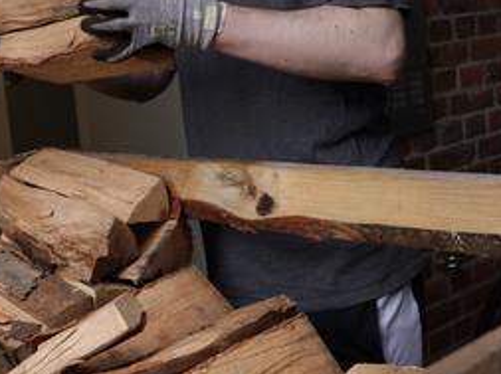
Find the depth of the gray and black glove at (149,8). Use centimeters. Format: JSON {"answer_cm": 209}
how far away is pixel (327,139) from the camera in this shot
Use centimeters. Format: JSON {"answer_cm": 241}
Could you estimate how far pixel (284,92) is from the camera, in centimeters? Format: JSON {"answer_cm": 244}
What depth does the camera see pixel (365,194) at, in centimeters? Format: JSON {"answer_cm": 194}
Checking: how far is pixel (323,216) from my camera right now, in centimeters? Format: JSON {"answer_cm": 201}
Estimate the distance that separates pixel (365,194) and the gray and black glove at (149,8). Use centimeters. Format: JSON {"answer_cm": 42}
